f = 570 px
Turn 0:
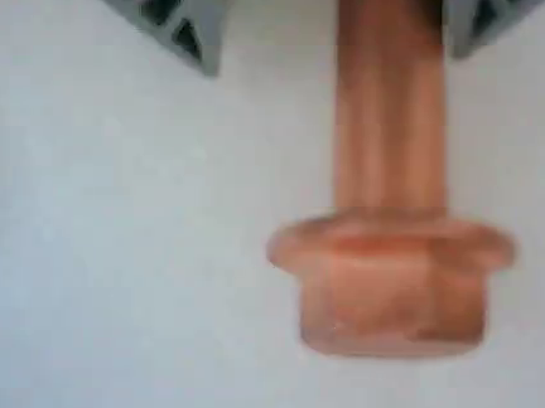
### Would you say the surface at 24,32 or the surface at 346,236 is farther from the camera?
the surface at 24,32

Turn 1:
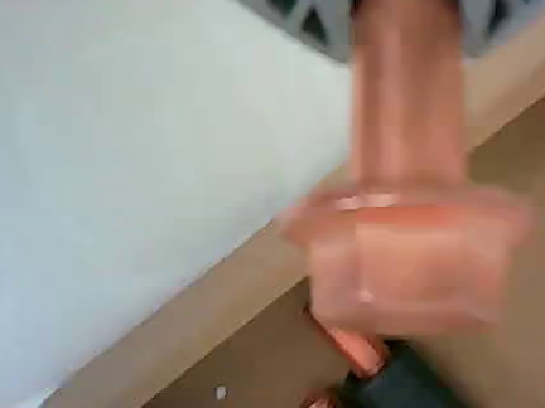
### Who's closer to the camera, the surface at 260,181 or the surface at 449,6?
the surface at 449,6

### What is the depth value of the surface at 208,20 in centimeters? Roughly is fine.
26 cm

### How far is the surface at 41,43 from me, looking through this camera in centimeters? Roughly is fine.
26 cm

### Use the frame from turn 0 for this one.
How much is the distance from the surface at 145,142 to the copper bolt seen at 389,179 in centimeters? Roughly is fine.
5 cm

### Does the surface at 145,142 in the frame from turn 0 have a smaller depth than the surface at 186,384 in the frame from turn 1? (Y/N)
Y

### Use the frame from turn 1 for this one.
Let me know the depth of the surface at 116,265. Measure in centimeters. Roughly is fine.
25 cm

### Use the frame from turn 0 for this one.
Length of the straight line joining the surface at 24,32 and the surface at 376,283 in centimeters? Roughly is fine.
8 cm

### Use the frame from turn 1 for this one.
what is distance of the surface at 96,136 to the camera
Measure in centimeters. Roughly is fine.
26 cm

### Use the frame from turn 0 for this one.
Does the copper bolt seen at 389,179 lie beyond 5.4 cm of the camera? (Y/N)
Y

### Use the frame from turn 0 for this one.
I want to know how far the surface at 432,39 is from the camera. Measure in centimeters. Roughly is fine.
9 cm

